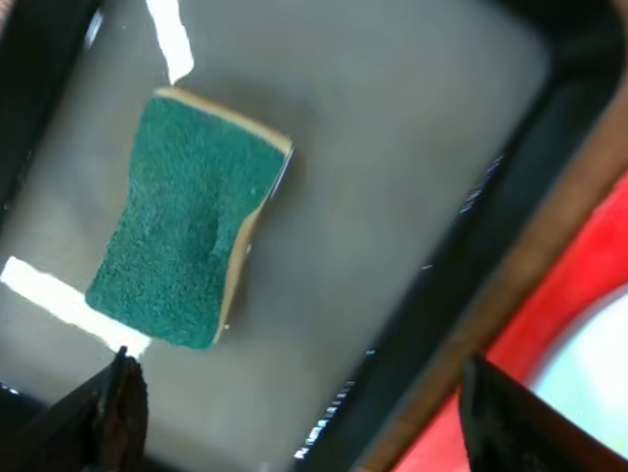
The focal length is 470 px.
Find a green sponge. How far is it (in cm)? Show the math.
Pixel: (188, 215)
Edges: (137, 330), (224, 115)
Apparent size = √((224 − 137)² + (330 − 115)²) = 232 px
Actual size ≈ 8.8 cm
Depth = focal length × actual size / apparent size = 470 × 8.8 / 232 = 17.8 cm
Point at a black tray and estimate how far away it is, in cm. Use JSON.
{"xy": [561, 43], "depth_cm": 17.7}
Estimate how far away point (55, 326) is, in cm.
21.5
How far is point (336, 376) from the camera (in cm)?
21.6
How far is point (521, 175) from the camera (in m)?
0.179
